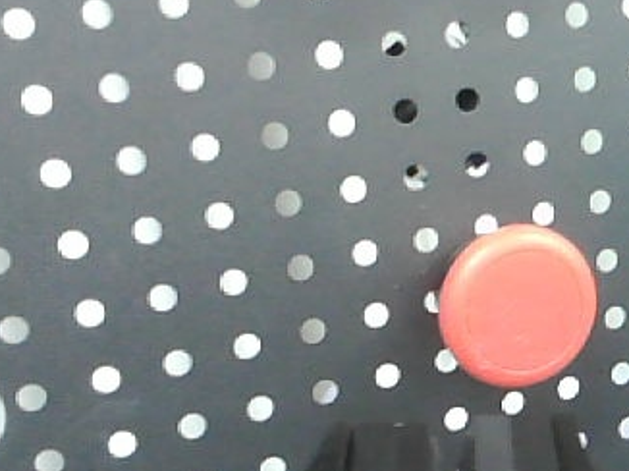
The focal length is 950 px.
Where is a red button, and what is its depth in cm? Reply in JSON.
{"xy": [519, 302], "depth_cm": 23.1}
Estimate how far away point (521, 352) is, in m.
0.23
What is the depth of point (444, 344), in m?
0.25
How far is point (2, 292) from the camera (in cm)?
21.1
